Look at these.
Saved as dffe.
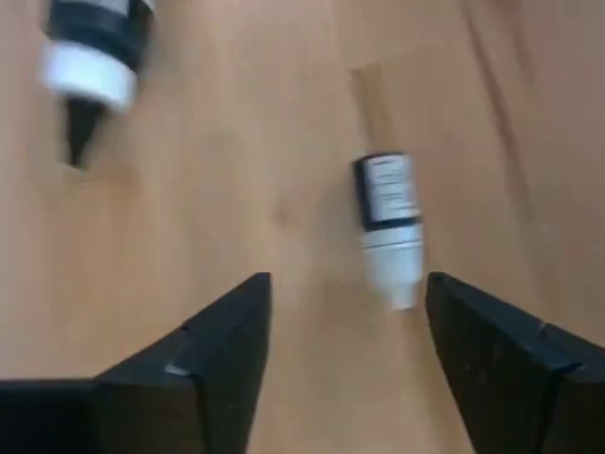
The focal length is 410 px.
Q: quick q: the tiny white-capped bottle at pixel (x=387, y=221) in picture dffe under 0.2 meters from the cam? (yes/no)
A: yes
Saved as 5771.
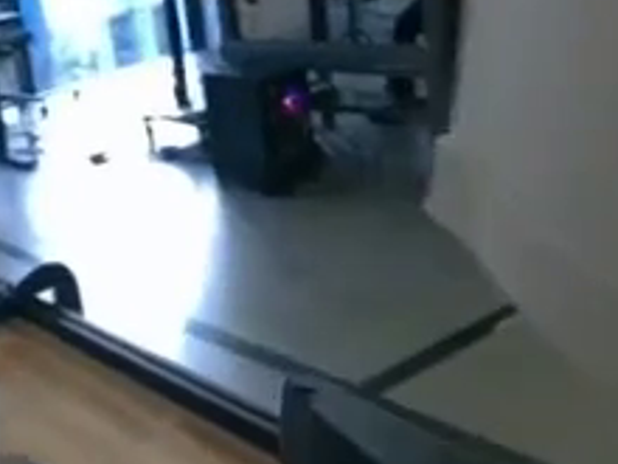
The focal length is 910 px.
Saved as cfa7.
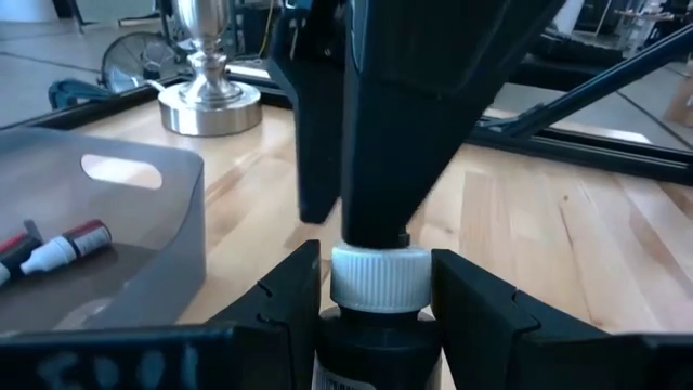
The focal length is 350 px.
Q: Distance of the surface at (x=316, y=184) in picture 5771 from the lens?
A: 4.079 meters
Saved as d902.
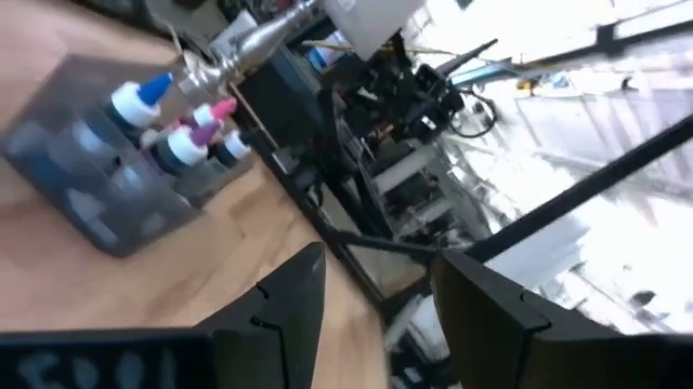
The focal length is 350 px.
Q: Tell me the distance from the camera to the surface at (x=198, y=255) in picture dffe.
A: 0.155 meters
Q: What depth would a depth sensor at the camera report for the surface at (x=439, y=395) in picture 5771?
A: 2.464 meters
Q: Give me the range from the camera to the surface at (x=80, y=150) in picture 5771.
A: 4.810 meters
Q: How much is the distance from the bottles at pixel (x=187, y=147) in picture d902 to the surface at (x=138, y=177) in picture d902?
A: 0.040 meters
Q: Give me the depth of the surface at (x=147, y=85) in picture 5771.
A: 5.190 meters
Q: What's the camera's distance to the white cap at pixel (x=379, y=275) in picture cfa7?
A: 0.084 meters
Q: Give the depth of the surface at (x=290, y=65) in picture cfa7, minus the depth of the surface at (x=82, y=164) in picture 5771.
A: -4.453 meters
